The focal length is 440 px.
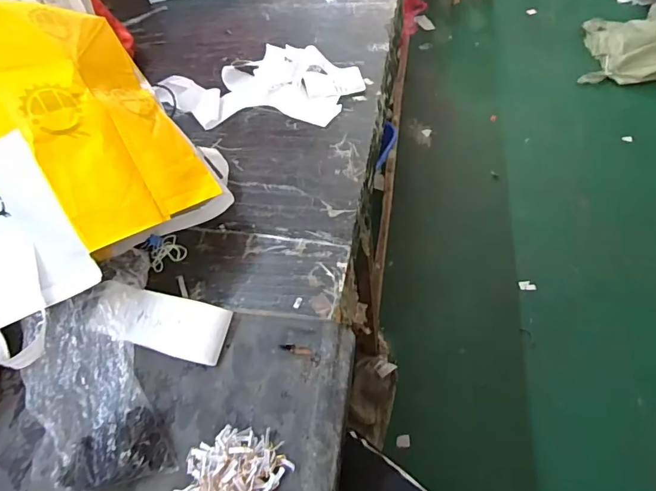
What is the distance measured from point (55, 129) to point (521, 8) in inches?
99.49

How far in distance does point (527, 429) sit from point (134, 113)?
1.154 m

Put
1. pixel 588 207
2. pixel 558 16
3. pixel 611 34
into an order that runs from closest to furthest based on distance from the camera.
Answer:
pixel 588 207 < pixel 611 34 < pixel 558 16

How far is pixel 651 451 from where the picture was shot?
3.633 feet

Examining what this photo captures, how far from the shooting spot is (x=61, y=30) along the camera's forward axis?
22.39 inches

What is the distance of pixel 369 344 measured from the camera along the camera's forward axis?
1188 mm

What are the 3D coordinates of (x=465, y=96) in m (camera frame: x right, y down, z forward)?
(0.640, -0.694, 1.992)

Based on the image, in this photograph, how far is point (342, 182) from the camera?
0.757 m

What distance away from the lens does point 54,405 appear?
0.560 metres

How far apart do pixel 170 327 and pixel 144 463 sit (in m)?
0.164

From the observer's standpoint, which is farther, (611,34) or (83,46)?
(611,34)

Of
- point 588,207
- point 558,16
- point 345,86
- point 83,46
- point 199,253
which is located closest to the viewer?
point 83,46

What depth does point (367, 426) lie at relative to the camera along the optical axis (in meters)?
1.167

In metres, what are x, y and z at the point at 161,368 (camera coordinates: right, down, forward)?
(-0.232, 0.172, 0.626)

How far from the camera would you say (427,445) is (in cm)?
111.9

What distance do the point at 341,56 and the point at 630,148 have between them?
4.251ft

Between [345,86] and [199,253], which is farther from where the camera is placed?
[345,86]

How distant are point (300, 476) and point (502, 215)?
1.220 metres

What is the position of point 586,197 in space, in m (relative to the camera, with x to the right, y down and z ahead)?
(0.992, -0.186, 1.620)

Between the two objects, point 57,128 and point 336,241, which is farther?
point 336,241

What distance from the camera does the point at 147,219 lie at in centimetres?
58.3

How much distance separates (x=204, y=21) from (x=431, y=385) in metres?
1.168

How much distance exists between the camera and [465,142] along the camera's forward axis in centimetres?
183.3
